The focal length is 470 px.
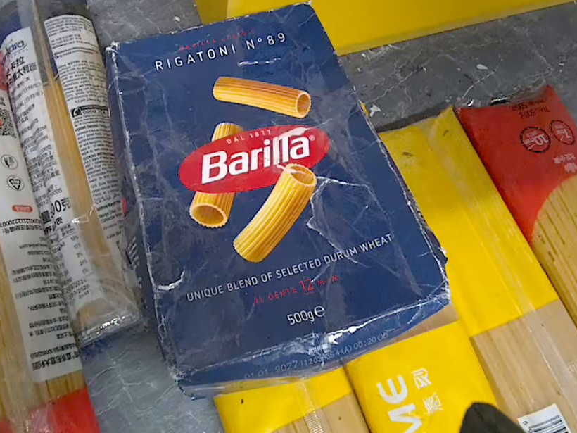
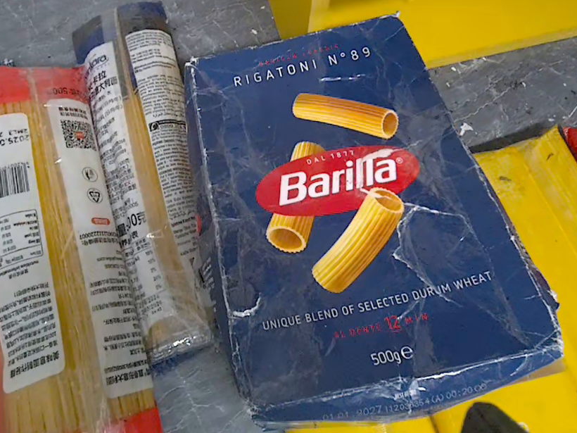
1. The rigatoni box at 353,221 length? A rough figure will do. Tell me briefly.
About 206 mm.
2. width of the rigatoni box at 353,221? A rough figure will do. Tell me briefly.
Best guess: 146 mm.
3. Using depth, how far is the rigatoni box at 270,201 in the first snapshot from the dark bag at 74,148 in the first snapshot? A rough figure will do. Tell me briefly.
Estimated: 144 mm.
